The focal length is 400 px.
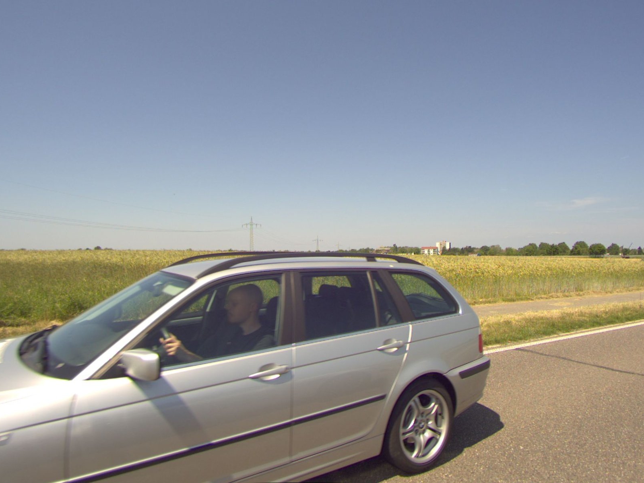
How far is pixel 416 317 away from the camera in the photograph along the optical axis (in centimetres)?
320

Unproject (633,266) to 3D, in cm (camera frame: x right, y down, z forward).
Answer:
(1956, 148, 2546)

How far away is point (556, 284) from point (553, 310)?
19110mm

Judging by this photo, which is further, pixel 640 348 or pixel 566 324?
pixel 640 348

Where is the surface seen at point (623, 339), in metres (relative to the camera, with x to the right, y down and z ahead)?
(5.16, 1.60, 6.93)

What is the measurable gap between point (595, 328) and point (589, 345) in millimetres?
1731

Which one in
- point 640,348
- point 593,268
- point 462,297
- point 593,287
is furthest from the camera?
point 593,268

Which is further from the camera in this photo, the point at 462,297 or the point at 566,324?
the point at 566,324

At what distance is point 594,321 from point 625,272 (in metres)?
20.1

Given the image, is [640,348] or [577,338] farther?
[577,338]

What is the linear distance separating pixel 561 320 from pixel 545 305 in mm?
205

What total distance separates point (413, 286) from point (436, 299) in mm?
225

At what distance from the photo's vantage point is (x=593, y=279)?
22.3 meters

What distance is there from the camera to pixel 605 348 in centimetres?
628

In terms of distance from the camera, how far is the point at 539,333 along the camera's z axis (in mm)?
3595

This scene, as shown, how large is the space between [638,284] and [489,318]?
25570mm

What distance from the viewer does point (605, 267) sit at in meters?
23.4

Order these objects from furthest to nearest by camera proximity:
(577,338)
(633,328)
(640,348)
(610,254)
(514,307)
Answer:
(610,254) > (633,328) > (577,338) > (640,348) > (514,307)

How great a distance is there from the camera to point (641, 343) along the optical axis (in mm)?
6637

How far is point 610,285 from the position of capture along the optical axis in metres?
21.2

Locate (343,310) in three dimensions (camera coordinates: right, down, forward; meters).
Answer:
(0.25, 0.71, 4.27)

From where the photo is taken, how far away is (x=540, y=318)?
370 cm

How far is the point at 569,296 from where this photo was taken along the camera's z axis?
16732mm
